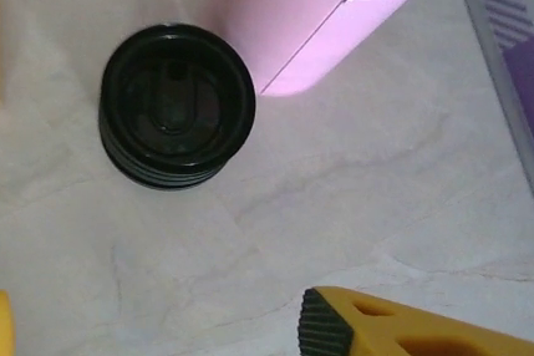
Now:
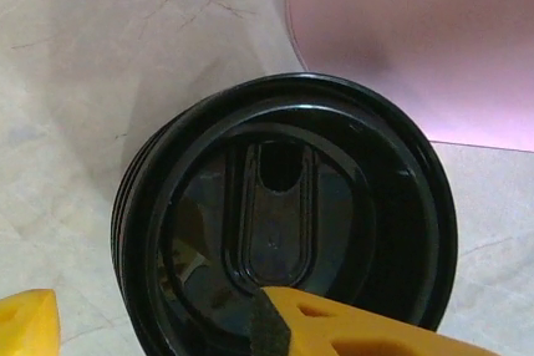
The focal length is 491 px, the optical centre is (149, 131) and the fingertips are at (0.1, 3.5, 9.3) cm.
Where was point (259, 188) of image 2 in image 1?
[169, 81]
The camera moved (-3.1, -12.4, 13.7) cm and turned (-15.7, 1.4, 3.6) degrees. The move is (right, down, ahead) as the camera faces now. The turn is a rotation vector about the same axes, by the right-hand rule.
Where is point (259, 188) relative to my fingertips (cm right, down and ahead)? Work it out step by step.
Match in image 1: (169, 81)
Lens distortion: small
Corrected for the turn = (169, 81) rotated by (15.7, -1.4, -3.6) degrees = (150, -63)
Parallax in y = -63 - 188 = -251 px
Pixels from centre = -63 - 131 = -194 px
Depth = (focal length * move down - pixels from centre * move ahead) / parallax = (491 * (-12.4) - (-194) * 13.7) / (-251) = (-6088.4 - (-2657.8)) / (-251) = -3430.6 / (-251) = 13.7 cm
Right of the camera = (x - centre x) * depth / focal length = (259 - 149) * 13.7 / 491 = 3.1 cm
Down from the camera = (y - centre y) * depth / focal length = (188 - 131) * 13.7 / 491 = 1.6 cm
From the fingertips = (right, down, depth) - fingertips = (3.1, 1.6, 13.7) - (0.1, 3.5, 9.3) = (3.0, -1.9, 4.4) cm
Would the fingertips close on that exact spot? no
